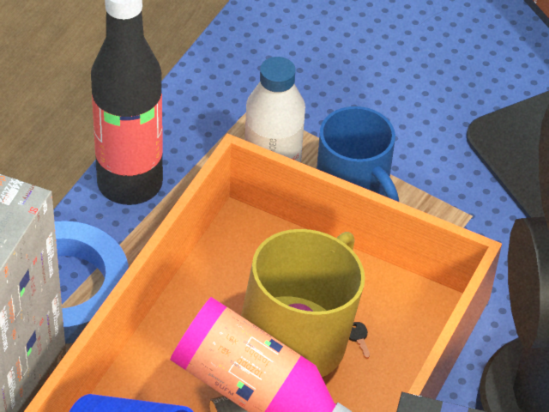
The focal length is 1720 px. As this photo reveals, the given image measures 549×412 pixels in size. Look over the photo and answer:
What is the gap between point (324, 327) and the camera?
1.352 metres

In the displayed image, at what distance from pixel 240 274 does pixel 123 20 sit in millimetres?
251

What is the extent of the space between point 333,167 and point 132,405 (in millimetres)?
329

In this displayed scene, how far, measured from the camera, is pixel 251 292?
1.366 metres

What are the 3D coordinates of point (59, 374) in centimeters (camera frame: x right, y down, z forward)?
(-16.7, 13.1, 133.4)

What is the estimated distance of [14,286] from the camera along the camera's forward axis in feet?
4.139

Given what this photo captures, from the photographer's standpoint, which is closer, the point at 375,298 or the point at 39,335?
the point at 39,335

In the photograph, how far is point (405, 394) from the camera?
121.6 cm

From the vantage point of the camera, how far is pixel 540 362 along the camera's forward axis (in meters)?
1.319

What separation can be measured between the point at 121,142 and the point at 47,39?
59.03 inches

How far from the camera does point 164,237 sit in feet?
4.694

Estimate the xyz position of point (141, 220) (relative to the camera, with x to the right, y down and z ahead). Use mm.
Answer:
(-118, 13, 1537)

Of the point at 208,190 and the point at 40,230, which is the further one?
the point at 208,190

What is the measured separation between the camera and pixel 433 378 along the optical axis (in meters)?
1.370

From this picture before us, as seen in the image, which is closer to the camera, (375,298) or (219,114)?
(375,298)

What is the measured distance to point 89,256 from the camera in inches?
58.91

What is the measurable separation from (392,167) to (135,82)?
0.280m

